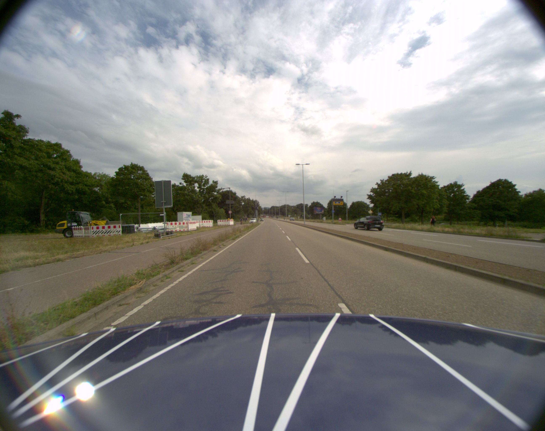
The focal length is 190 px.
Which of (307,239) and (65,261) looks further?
(307,239)

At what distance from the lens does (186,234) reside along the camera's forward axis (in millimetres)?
17366

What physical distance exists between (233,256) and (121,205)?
175 feet

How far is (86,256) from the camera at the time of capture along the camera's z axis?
7.97 metres

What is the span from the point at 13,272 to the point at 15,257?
8.87ft

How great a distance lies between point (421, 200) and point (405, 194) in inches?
168

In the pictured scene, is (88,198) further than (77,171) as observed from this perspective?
Yes

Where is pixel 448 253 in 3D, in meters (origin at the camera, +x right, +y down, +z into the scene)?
(7.80, 1.58, 8.55)

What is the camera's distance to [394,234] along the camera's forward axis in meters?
18.5

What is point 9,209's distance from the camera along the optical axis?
95.9ft

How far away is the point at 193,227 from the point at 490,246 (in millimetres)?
23559

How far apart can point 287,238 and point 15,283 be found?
1247 cm

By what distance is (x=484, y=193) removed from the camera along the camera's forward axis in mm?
53509

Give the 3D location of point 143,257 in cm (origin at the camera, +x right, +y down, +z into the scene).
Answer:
(-536, 163, 787)

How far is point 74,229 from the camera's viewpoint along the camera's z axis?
17.9 metres

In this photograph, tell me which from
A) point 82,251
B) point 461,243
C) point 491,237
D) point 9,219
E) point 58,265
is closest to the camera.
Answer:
point 58,265

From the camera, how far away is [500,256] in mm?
8042

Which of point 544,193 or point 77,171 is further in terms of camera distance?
point 544,193

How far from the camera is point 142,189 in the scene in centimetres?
3525

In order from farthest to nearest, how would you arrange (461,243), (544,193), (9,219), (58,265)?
(544,193) → (9,219) → (461,243) → (58,265)

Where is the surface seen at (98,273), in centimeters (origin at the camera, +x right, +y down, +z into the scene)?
(-525, 167, 575)

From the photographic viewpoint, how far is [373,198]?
171 feet

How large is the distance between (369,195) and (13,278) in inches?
2243
